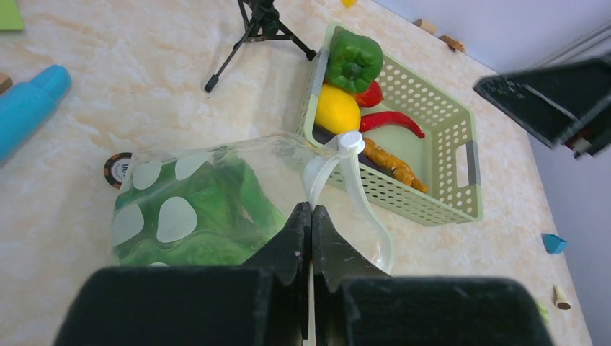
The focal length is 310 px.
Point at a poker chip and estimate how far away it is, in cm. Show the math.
Location: (117, 163)
Opposite edges: (109, 184), (121, 153)
Size in the image = √((121 - 109)² + (184 - 153)²) = 33 px
Real size ≈ 3.3 cm
Depth = focal length × real size / size in the image = 310 × 3.3 / 33 = 31.0 cm
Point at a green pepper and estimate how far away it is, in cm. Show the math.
Location: (355, 64)
Opposite edges: (345, 90), (362, 36)
Size in the image = √((362 - 345)² + (90 - 36)²) = 57 px
Real size ≈ 6.8 cm
Depth = focal length × real size / size in the image = 310 × 6.8 / 57 = 37.0 cm
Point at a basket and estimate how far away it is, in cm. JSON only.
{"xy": [444, 205], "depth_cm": 40.9}
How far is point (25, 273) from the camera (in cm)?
24.9
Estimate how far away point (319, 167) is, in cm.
16.6
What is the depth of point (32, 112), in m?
0.268
